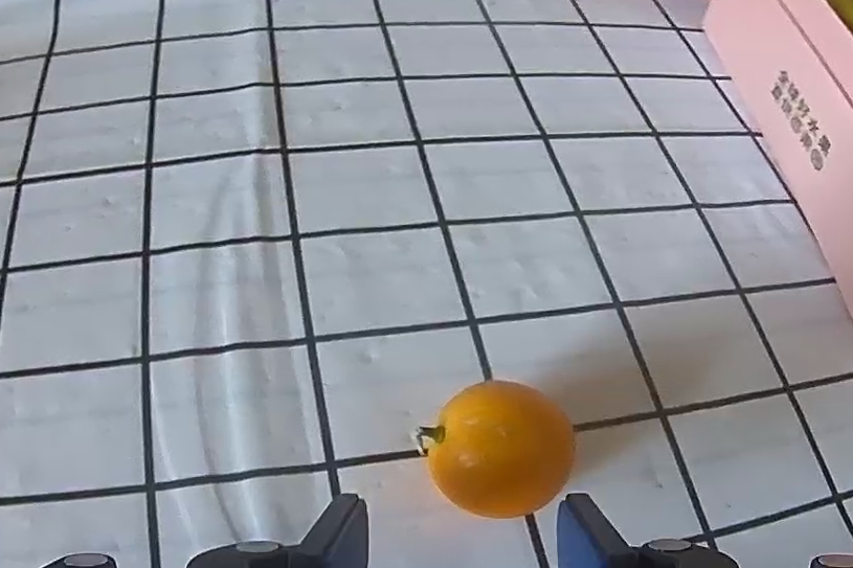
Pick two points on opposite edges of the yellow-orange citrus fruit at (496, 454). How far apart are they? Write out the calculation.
Real size ≈ 3.4 cm
Opposite edges: (450, 501), (552, 399)
Apparent size = √((552 - 450)² + (501 - 399)²) = 144 px
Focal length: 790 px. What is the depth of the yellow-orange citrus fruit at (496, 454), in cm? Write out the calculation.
Depth = focal length · real size / apparent size = 790 · 3.4 / 144 = 18.7 cm
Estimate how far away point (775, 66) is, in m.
0.291
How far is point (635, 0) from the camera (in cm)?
35.8
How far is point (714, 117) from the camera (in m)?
0.309
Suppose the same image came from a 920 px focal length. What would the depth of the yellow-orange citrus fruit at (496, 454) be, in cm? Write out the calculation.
Depth = focal length · real size / apparent size = 920 · 3.4 / 144 = 21.7 cm
